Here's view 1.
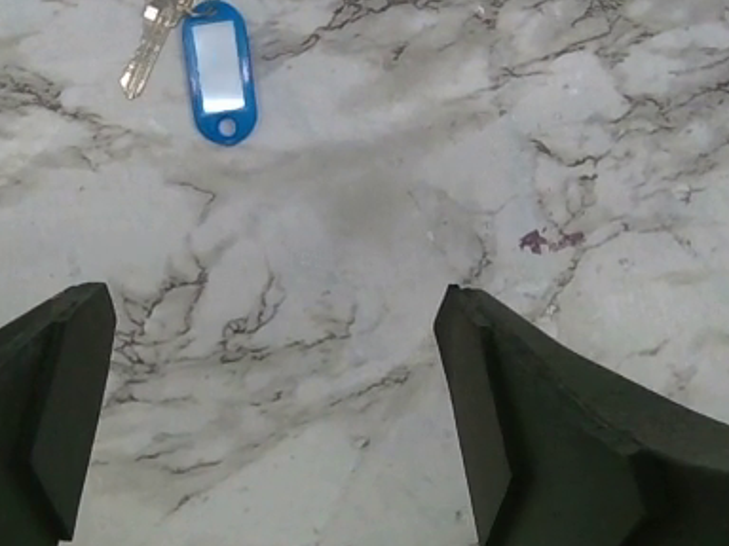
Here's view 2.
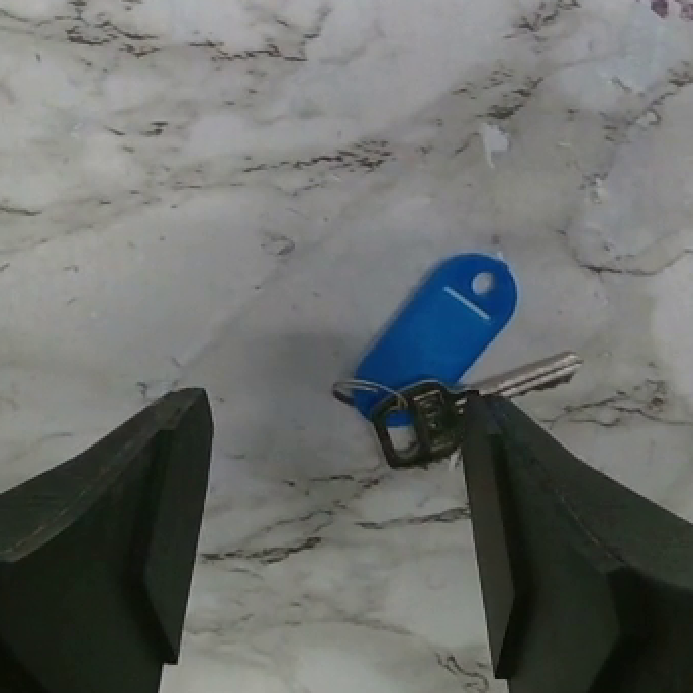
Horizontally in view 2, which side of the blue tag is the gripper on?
left
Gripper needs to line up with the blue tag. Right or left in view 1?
left
